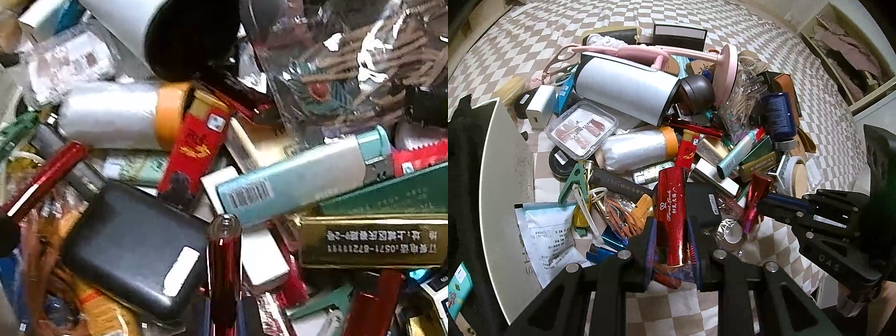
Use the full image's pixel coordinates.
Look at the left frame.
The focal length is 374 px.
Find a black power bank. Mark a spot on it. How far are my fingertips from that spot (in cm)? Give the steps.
Where the fingertips would meet: pixel (225, 315), depth ≈ 12.9 cm
Black power bank: pixel (139, 255), depth ≈ 18.0 cm
Ahead = object depth - fingertip depth = 18.0 - 12.9 = 5.1 cm
Right of the fingertips ≈ -4.2 cm
Down from the fingertips ≈ -1.5 cm
Straight-line distance = sqrt(ahead^2 + right^2 + down^2) = sqrt(5.1^2 + (-4.2)^2 + (-1.5)^2) = 6.8 cm
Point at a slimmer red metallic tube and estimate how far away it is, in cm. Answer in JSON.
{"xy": [224, 280], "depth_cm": 10.9}
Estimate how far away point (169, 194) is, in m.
0.207
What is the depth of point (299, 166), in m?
0.155
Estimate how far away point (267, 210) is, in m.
0.166
